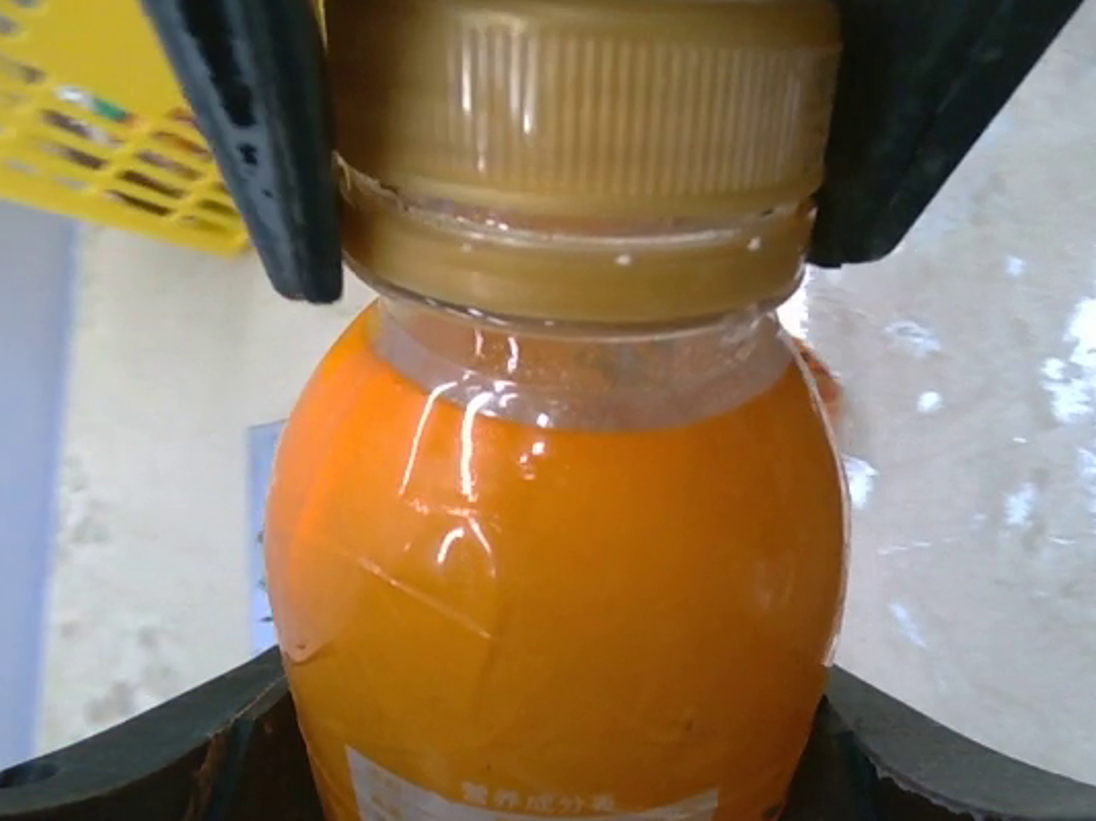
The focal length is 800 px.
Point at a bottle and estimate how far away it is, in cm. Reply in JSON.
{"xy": [556, 513], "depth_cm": 6.3}
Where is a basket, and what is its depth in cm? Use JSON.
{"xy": [58, 112], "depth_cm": 37.5}
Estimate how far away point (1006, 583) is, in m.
0.345
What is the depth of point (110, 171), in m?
0.415
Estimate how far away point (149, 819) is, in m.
0.068
